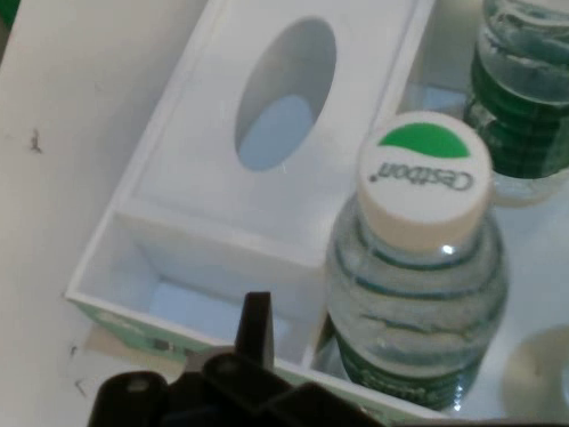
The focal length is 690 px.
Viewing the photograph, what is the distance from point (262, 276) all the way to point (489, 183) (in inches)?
6.19

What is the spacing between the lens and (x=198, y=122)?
31.5 centimetres

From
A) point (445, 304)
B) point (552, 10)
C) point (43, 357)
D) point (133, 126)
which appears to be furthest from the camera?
point (133, 126)

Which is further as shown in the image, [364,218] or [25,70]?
[25,70]

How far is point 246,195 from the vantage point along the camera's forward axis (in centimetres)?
29.5

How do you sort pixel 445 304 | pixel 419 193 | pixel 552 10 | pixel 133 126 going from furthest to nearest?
pixel 133 126, pixel 552 10, pixel 445 304, pixel 419 193

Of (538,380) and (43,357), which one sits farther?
(43,357)

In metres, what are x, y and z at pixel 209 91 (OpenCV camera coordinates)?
(-0.035, -0.057, 0.321)

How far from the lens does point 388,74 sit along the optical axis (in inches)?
12.16

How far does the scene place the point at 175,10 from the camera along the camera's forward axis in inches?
17.55

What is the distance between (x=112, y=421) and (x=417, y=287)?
0.105m

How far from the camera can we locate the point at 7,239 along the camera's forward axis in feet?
1.279

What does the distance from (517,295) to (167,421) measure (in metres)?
0.255

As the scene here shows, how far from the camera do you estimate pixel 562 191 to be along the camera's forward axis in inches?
13.93

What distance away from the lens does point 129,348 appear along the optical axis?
0.353 m

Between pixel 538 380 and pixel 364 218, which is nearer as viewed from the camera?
pixel 364 218

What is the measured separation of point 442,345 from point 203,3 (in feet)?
1.001

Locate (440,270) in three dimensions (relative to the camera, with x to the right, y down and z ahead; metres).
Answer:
(0.042, 0.015, 0.188)

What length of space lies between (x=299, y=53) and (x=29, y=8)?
218 millimetres

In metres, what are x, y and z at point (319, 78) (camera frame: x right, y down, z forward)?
(0.019, -0.073, 0.369)

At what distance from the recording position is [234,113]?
1.034 ft

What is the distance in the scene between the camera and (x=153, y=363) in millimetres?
347

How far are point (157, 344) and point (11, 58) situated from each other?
23.7 centimetres
